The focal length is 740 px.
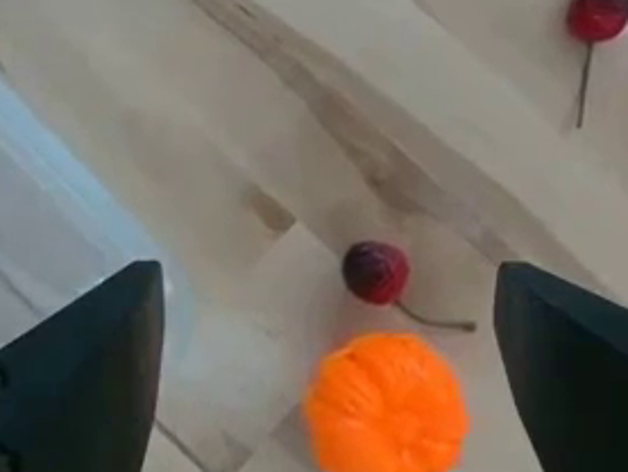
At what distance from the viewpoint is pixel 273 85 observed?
26.5cm

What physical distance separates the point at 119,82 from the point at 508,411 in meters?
0.18

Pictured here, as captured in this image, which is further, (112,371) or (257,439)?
(257,439)

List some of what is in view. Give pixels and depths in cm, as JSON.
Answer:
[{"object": "orange ball", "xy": [386, 416], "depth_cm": 23.2}, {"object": "dark cherry", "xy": [375, 273], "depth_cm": 24.8}]

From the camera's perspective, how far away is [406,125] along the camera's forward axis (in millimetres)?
267

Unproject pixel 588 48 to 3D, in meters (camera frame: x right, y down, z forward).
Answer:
(0.100, -0.069, 0.270)

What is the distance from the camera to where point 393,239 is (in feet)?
0.88

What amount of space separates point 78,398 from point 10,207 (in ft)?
0.69

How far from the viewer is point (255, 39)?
26.4 centimetres

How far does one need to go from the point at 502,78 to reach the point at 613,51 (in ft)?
0.14

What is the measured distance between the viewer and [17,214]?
0.854 feet

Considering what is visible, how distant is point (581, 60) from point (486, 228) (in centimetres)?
7.1

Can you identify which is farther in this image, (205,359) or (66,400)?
(205,359)

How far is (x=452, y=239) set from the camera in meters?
0.27

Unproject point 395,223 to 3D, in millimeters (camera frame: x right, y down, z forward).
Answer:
(29, -5, 268)

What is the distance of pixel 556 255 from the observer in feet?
0.89

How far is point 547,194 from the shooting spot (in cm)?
27.0

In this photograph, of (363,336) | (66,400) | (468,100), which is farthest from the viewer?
(468,100)
